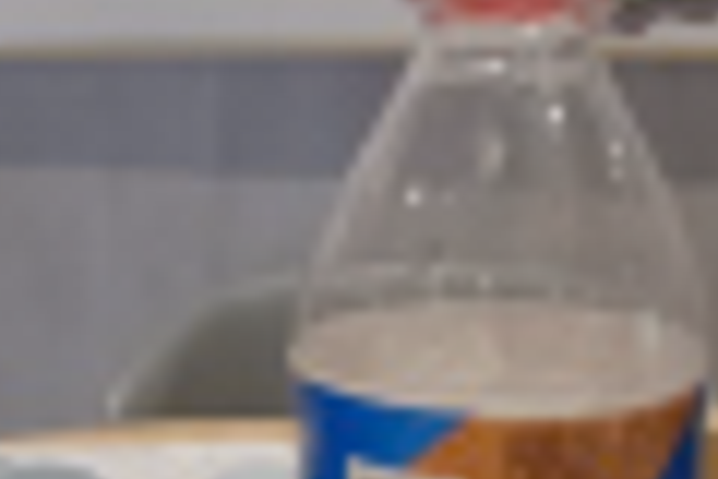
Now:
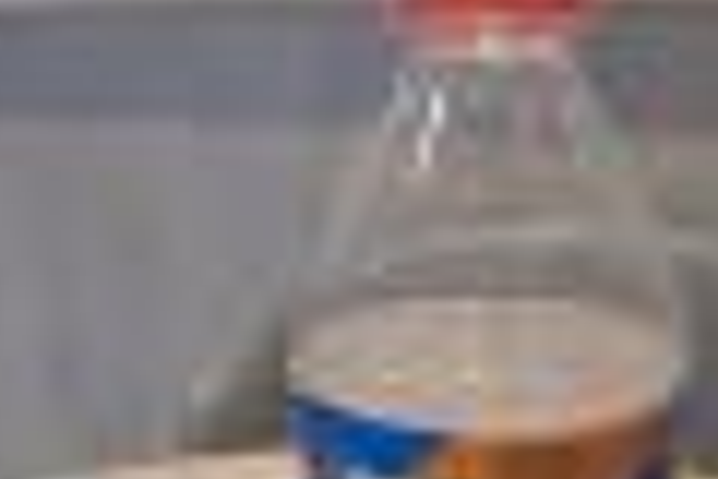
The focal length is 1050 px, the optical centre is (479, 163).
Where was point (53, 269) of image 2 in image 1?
out of view
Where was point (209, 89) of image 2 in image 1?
[121, 138]
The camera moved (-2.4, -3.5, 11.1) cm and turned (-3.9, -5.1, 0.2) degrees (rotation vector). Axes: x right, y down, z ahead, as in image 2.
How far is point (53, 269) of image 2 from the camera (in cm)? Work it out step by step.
Same point in image 1: out of view, so can't triangulate
Estimated depth ~ 140.1 cm
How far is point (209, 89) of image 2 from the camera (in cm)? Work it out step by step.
Same point in image 1: (121, 138)
Lens distortion: too large to triangulate
Estimated depth ~ 132.1 cm
